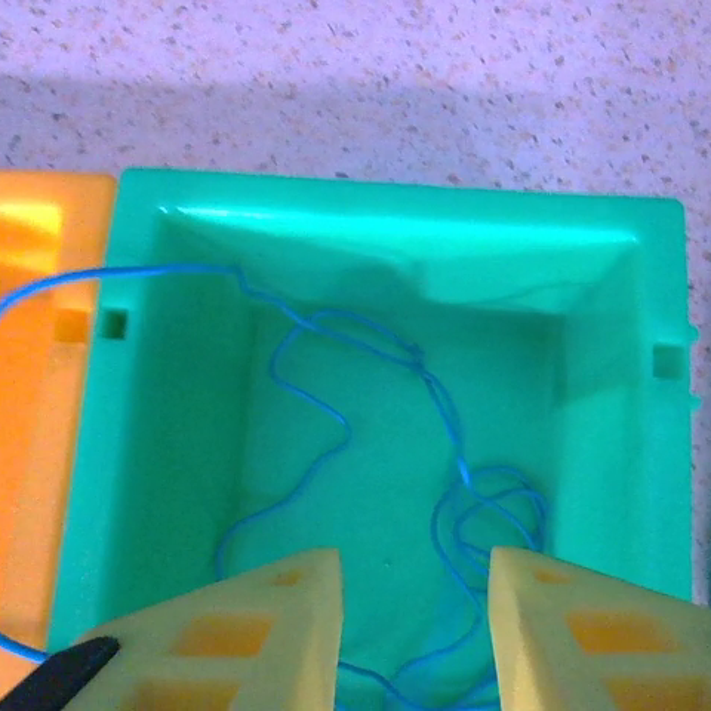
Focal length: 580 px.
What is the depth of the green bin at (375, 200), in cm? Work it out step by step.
Actual size: about 12.0 cm
Edge pixels: (77, 429), (690, 465)
Apparent size = sqrt((690 - 77)^2 + (465 - 429)^2) = 614 px
Distance from the camera = focal length * actual size / apparent size = 580 * 12.0 / 614 = 11.3 cm
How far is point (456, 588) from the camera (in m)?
0.179
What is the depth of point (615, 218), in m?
0.118
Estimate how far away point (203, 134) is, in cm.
21.2
